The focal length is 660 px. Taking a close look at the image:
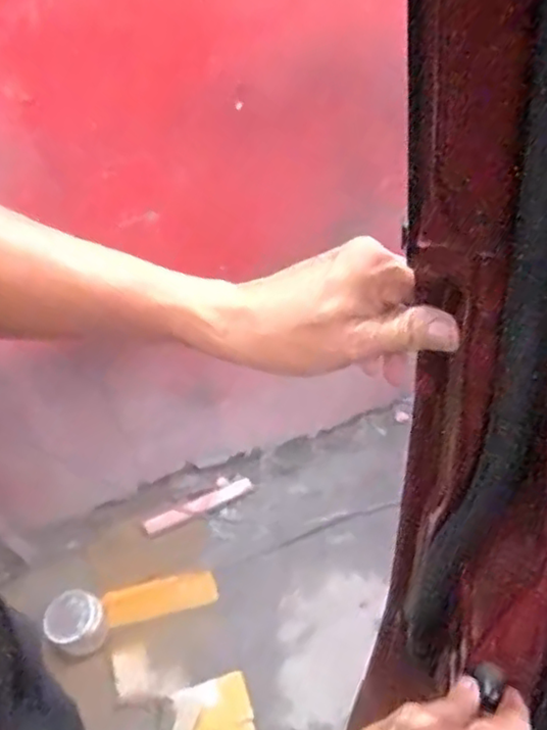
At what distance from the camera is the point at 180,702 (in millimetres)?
1209

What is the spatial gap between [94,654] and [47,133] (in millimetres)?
948

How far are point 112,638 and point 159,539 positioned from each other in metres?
0.24

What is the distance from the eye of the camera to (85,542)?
1.42 metres

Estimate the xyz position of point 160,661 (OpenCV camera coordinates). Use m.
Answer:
(-0.221, 0.582, 1.267)

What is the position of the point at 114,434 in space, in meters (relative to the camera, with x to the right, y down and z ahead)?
(-0.311, 0.137, 1.277)

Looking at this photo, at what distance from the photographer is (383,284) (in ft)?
1.18

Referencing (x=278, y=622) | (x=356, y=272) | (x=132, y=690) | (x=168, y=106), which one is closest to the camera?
(x=356, y=272)

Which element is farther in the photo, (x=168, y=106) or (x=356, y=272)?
(x=168, y=106)

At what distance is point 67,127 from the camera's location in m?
0.94

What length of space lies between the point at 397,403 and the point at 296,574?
543 mm

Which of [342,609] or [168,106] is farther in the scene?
[342,609]

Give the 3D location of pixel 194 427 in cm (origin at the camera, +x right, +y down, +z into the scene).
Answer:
(-16.8, 13.3, 139.1)

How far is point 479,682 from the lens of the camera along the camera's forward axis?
43.1 centimetres

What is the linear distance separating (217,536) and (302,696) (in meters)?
0.39

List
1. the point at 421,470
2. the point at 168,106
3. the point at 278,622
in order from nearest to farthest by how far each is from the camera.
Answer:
the point at 421,470
the point at 168,106
the point at 278,622

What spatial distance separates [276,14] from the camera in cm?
87.1

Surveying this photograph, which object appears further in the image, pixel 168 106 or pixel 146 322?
pixel 168 106

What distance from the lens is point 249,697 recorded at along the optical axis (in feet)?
4.05

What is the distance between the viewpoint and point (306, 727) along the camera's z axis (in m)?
1.19

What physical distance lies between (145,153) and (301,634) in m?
0.96

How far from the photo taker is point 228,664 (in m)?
1.28

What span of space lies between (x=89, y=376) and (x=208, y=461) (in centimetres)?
51.0
